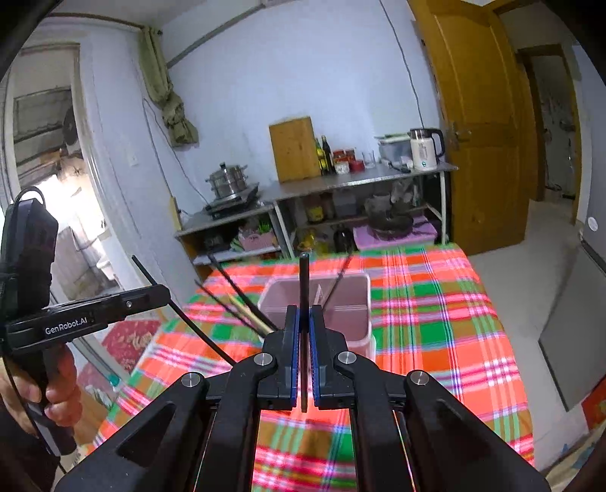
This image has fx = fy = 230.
### the depth at the steel counter @ [360, 182]?
The depth is 121cm.

### Okay, the spot at [403, 252] versus the plaid tablecloth @ [436, 322]: which one's closer to the camera?
the plaid tablecloth @ [436, 322]

### How do the spot at [397, 220] and the spot at [106, 287] compare, which is closer to the camera?
Closer: the spot at [397, 220]

